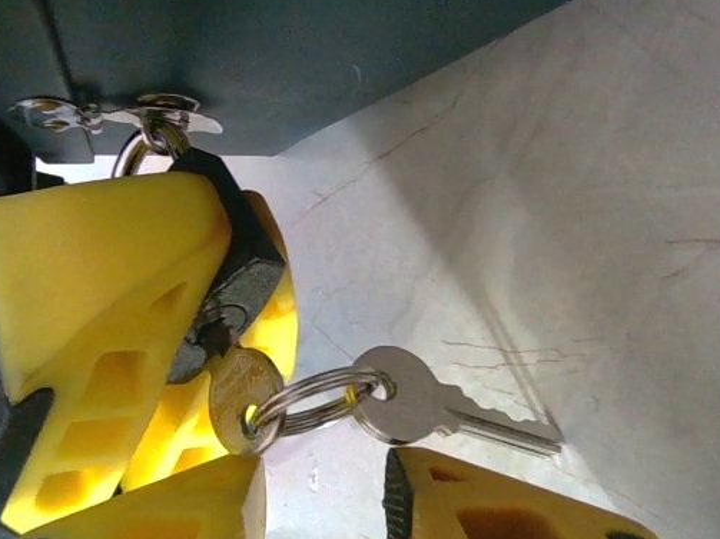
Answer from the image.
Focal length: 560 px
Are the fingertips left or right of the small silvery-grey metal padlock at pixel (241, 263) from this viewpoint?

right

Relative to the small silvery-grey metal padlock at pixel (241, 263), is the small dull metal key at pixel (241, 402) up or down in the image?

down

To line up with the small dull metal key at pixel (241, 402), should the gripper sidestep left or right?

left

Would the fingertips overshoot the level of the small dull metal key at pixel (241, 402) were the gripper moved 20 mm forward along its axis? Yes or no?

yes

